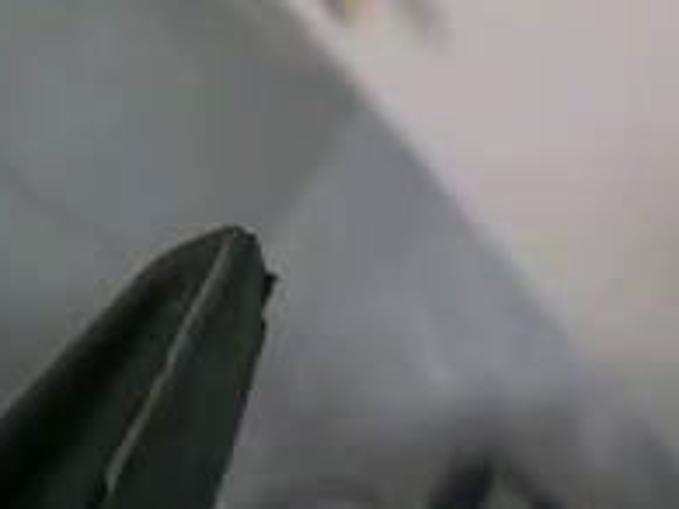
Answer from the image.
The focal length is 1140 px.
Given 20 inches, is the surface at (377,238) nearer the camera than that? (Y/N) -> N
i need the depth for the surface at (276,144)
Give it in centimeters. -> 99.4 centimeters
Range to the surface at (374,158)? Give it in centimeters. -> 98.1 centimeters
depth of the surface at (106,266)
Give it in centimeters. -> 93.6 centimeters
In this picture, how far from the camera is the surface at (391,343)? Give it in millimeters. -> 891 millimeters
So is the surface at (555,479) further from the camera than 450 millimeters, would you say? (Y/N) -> Y
